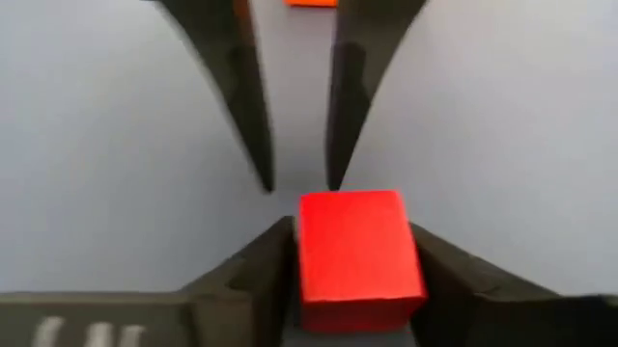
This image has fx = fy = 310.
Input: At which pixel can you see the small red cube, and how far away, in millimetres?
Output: (356,255), 78 millimeters
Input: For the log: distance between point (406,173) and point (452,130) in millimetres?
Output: About 39 millimeters
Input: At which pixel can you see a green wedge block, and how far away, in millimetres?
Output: Not in frame
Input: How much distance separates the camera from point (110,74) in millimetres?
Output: About 171 millimeters
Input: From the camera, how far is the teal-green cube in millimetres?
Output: Not in the image
